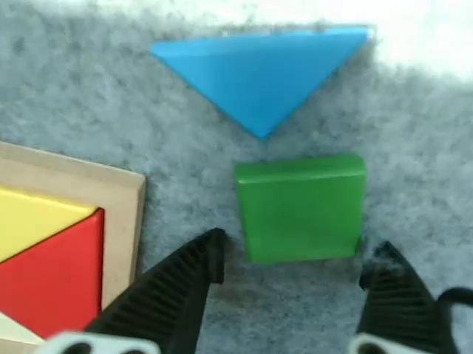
- Of the red triangle at (52, 282) and the green square, which one is farther from the camera? Use a full sentence.
- Checking the green square against the red triangle at (52, 282), the farther from the camera turns out to be the red triangle.
- Wider than 3 in? I mean the green square. (yes/no)
- no
- When you look at this photo, can you tell me which of the two, the light blue triangle at (256, 77) or the yellow triangle at (32, 217), is positioned farther away from the camera that took it? Use a full sentence.
- Between the light blue triangle at (256, 77) and the yellow triangle at (32, 217), the greater distance from the camera belongs to the yellow triangle.
